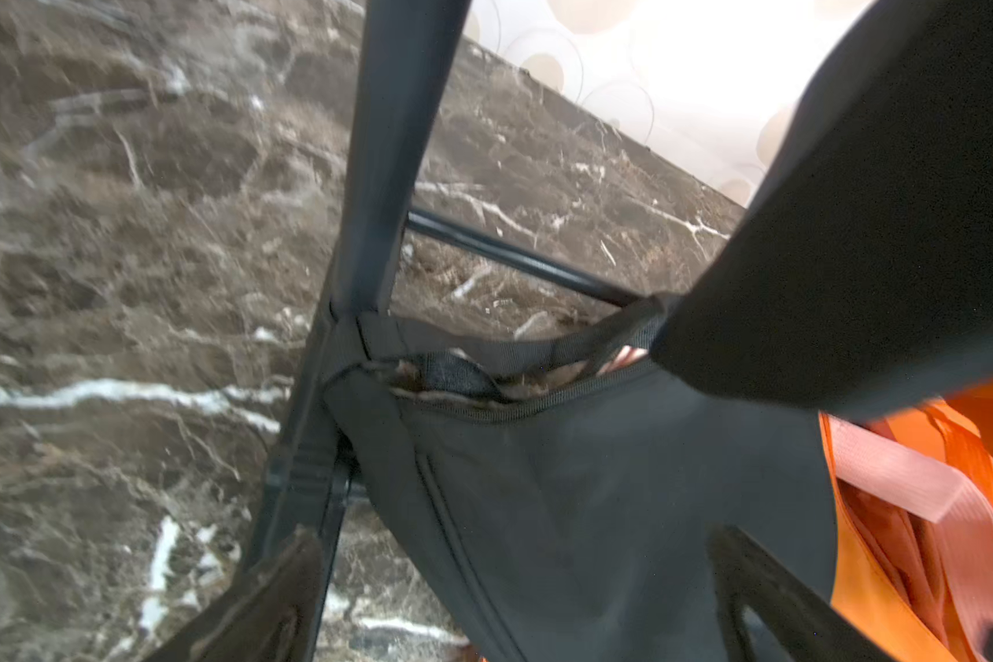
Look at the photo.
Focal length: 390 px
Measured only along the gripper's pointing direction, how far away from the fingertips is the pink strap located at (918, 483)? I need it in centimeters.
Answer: 14 cm.
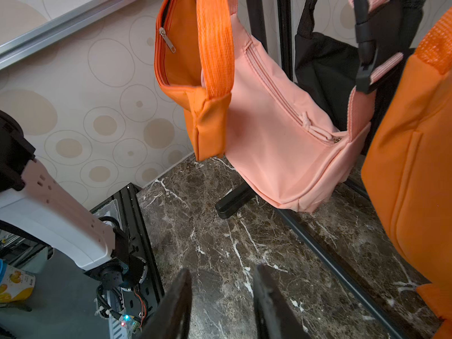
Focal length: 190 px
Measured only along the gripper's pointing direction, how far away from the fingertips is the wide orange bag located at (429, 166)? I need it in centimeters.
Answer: 6 cm.
